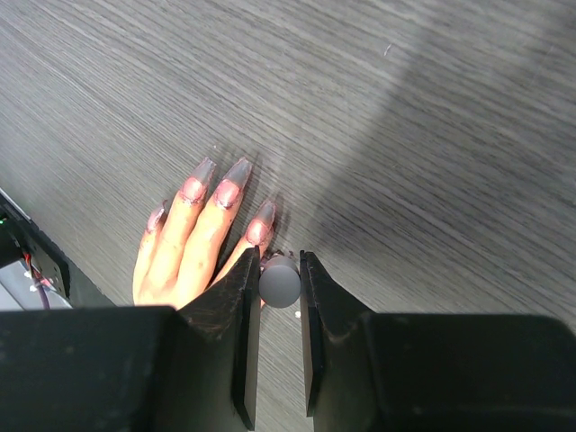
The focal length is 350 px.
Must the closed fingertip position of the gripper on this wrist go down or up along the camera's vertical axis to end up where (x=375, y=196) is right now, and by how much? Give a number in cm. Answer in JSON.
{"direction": "up", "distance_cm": 2.5}

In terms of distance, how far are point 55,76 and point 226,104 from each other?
0.491 ft

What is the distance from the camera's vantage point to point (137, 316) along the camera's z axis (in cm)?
3.4

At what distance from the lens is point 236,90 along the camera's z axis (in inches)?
5.72

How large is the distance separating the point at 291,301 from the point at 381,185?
5.3 centimetres

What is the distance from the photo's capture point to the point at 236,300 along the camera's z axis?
0.088m

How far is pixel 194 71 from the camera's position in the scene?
154 millimetres

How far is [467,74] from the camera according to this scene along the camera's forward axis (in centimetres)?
9.6

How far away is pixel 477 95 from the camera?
0.320 ft

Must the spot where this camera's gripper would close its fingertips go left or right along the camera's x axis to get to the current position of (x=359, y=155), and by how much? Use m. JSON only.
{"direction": "right", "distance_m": 0.028}

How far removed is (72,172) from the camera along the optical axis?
27.3 cm

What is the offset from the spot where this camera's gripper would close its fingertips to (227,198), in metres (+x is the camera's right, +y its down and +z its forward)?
(-0.024, -0.025, 0.003)

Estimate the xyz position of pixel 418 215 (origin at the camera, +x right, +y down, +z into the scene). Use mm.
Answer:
(45, 0, 123)

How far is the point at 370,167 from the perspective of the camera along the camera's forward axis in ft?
0.413

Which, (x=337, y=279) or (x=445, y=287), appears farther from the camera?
(x=337, y=279)

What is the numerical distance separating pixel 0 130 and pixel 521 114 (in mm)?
408

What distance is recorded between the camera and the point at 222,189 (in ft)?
0.499

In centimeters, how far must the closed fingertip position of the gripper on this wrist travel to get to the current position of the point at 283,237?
2.0

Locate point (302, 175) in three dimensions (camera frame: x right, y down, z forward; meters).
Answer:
(0.006, -0.017, 0.145)

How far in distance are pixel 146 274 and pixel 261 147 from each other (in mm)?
117

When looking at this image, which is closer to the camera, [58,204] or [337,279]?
[337,279]

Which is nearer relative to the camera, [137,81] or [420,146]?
[420,146]

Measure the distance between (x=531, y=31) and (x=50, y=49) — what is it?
0.817ft

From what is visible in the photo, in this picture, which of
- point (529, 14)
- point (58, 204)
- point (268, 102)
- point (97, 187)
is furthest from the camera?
point (58, 204)

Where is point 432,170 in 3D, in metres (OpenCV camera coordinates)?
(0.046, -0.015, 0.114)

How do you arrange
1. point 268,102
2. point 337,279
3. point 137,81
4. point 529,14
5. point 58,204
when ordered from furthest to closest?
point 58,204, point 137,81, point 337,279, point 268,102, point 529,14
